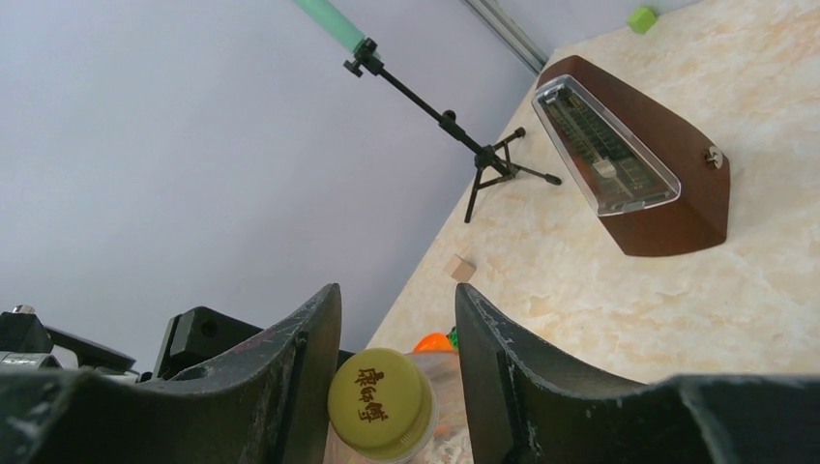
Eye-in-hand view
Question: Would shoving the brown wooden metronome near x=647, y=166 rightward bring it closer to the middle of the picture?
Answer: no

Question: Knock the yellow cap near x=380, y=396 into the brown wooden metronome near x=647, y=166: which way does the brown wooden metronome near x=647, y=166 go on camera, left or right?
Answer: right

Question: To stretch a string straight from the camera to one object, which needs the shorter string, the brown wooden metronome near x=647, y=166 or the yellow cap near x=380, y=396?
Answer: the yellow cap

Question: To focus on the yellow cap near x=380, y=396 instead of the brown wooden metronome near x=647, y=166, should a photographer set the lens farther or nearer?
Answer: nearer

